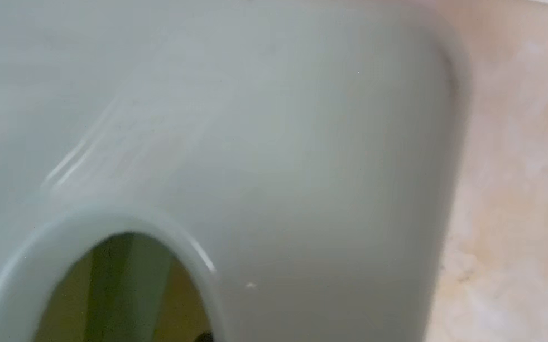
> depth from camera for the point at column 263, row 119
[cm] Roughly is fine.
approx. 6 centimeters
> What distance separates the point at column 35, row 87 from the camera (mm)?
approx. 68 millimeters
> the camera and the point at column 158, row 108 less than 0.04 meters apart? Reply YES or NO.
NO
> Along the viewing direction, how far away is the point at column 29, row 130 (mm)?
approx. 69 millimeters
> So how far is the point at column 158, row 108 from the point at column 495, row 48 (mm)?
approx. 142 millimeters
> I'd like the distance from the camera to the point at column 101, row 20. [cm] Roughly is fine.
approx. 7 centimeters
